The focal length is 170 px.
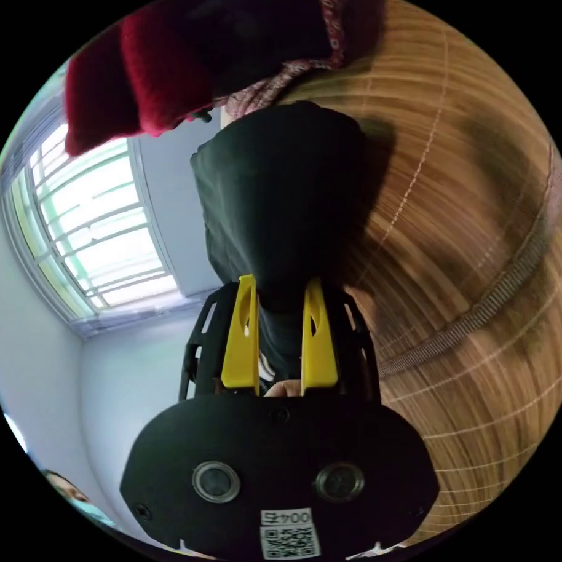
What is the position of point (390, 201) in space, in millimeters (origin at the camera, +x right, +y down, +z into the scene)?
(53, -39, 68)

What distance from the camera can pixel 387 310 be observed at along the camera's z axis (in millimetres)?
83

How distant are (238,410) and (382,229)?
0.100 meters

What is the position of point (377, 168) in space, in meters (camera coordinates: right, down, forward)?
(0.049, -0.057, 0.067)

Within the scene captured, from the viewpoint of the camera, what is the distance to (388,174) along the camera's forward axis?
0.208ft

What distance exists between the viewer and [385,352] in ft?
0.280

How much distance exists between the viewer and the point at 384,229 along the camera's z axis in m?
0.075

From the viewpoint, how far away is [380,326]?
0.089m

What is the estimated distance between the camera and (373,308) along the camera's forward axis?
0.303 feet

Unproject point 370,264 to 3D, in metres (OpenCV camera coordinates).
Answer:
(0.051, -0.010, 0.090)

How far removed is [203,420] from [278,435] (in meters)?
0.024

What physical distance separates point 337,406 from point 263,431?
2.5 cm

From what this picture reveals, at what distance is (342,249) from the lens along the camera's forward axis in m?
0.109

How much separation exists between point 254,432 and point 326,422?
2.2cm

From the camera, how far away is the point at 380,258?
0.082m

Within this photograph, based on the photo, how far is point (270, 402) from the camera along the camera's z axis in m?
0.046
